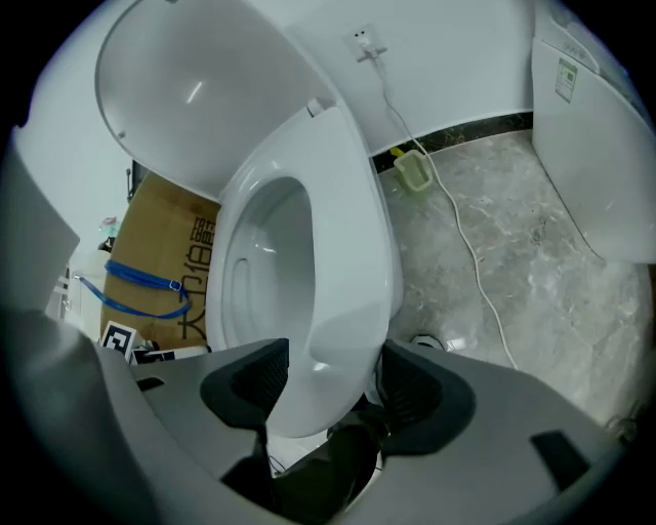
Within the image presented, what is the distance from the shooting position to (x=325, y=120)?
6.22 inches

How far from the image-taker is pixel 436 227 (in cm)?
43.5

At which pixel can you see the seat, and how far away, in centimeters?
[354, 236], 11.3 centimeters

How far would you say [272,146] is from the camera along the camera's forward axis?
0.213 m

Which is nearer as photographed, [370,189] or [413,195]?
[370,189]

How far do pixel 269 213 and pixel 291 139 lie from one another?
0.593 feet

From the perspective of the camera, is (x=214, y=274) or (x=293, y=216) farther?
(x=293, y=216)

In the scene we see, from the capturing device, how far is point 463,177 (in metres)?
0.400

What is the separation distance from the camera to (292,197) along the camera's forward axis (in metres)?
0.305

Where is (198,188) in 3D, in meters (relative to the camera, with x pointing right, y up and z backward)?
(-0.316, 0.181, -0.282)

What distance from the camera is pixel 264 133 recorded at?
20.8 centimetres

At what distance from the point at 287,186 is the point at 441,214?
1.546ft

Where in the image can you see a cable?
(461, 236)

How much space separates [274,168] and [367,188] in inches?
6.60

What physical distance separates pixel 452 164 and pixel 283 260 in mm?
674

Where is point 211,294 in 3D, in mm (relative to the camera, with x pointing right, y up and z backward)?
(-247, -64, -273)

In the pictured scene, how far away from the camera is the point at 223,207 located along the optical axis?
301 mm

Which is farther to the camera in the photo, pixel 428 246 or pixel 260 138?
pixel 428 246

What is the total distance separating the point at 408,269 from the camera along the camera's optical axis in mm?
463
